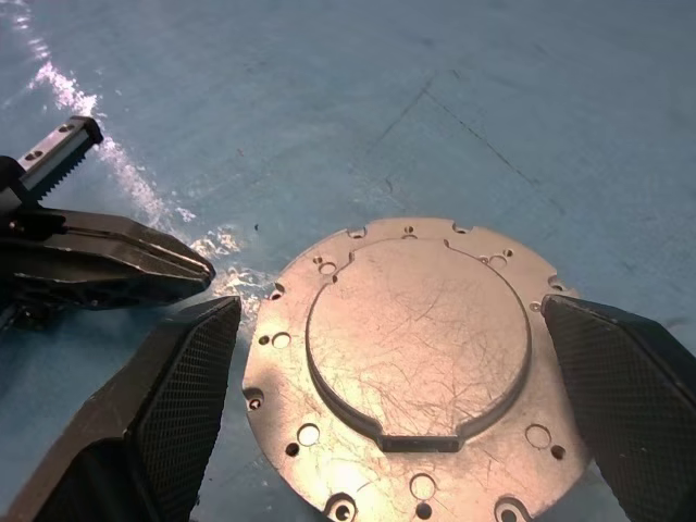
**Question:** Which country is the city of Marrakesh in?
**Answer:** Marrakesh is in Morocco.

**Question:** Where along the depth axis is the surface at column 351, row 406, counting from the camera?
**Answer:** 90 mm.

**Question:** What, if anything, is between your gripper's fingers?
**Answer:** A round metal plate with holes around its rim sits between the fingers.

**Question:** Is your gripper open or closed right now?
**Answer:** It's open.

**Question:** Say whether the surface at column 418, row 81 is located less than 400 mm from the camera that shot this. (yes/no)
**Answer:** yes

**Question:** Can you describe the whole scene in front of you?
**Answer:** A round, scratched metal plate with a raised centre and holes around its rim lies on a worn blue surface. Two dark, textured gripper fingers reach in from the lower left and lower right. At the left edge there is also a black mechanical part, along with a toothed metal strip.

